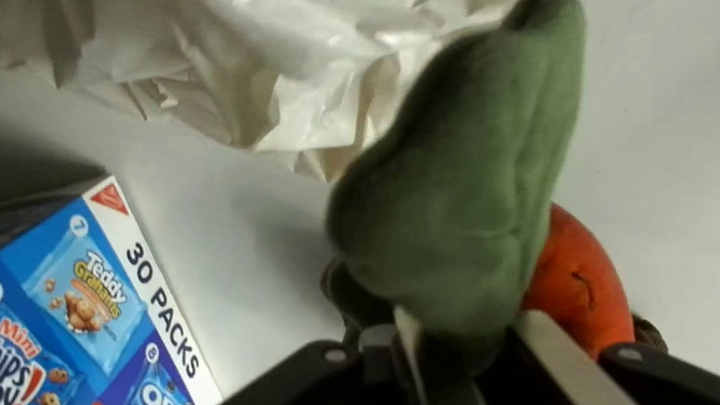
Not the pixel distance, the real one: how far is pixel (272, 321) from pixel (33, 208) (centimetres)? Roughly is fine.
Approximately 20 centimeters.
What depth does the camera see pixel (272, 321) at (centimetres)? Roughly is fine.
Approximately 48 centimeters.
depth of pixel (80, 198)
(Unit: centimetres) Roughly is fine.
Approximately 41 centimeters.
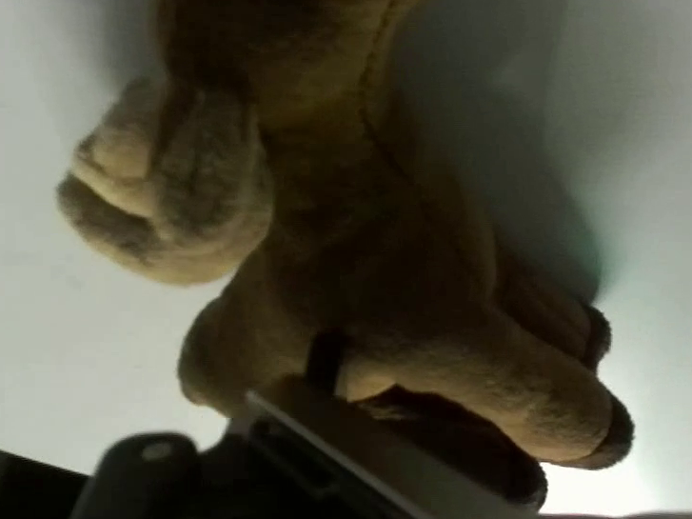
Not the pixel distance, the real one: how far is pixel (34, 442) from pixel (374, 321) (centimetres)? Roughly is fine.
Approximately 20 centimeters.
What depth does the camera see pixel (376, 181) at (centimetres)? Roughly is fine.
Approximately 16 centimeters.
depth of pixel (574, 269)
(Unit: centimetres) Roughly is fine.
Approximately 21 centimeters.
